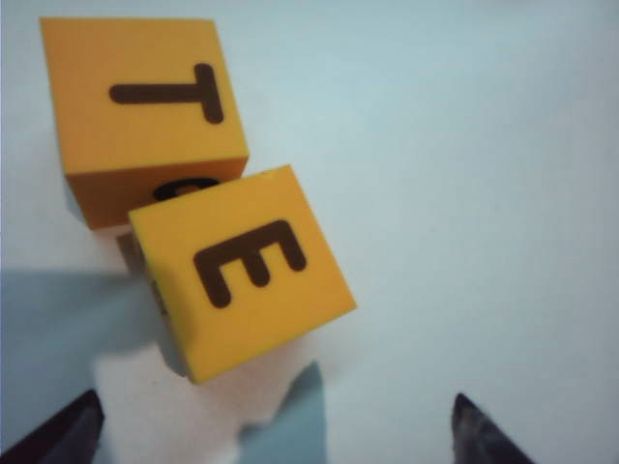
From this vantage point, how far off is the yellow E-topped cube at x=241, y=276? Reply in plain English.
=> Roughly 0.121 meters.
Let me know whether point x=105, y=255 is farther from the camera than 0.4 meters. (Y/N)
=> N
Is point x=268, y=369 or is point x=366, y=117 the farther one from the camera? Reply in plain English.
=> Looks like point x=366, y=117.
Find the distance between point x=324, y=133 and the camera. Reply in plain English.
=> It's roughly 0.203 meters from the lens.
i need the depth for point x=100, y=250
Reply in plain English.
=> Estimated at 0.158 meters.
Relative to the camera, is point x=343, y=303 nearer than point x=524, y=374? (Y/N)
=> Y
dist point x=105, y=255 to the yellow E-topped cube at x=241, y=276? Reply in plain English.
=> It's about 0.066 meters.
